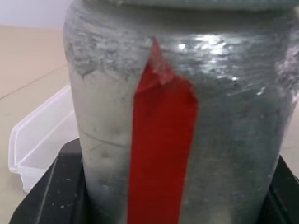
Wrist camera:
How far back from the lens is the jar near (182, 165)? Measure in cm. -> Roughly 5.6 cm.
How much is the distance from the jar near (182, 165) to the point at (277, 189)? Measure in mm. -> Straight line: 25 mm.
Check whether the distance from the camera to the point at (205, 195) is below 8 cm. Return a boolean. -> true
